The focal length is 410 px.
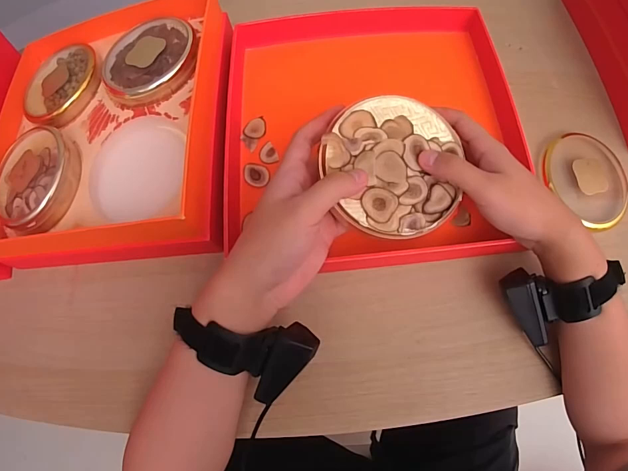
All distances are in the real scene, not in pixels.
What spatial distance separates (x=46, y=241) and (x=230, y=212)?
19.2 centimetres

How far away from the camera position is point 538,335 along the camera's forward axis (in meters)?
0.311

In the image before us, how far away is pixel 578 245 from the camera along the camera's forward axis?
269mm

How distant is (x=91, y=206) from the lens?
1.239ft

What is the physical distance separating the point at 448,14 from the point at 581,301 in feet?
1.149

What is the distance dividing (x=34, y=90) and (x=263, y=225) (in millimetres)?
385

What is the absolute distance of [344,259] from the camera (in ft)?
1.127

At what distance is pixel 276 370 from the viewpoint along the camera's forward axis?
1.011 ft

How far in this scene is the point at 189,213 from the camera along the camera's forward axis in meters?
0.330

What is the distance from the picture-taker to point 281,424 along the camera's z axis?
0.350 metres

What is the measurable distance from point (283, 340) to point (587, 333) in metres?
0.248

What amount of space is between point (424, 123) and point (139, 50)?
314 millimetres

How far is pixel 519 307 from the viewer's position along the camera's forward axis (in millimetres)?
309

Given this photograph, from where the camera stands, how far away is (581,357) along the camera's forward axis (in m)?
0.281

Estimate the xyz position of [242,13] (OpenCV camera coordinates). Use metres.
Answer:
(-0.105, -0.307, 0.502)

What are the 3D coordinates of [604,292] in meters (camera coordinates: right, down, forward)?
(0.231, 0.046, 0.266)

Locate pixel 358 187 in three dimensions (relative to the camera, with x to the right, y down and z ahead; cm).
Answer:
(3.2, -3.5, 29.1)
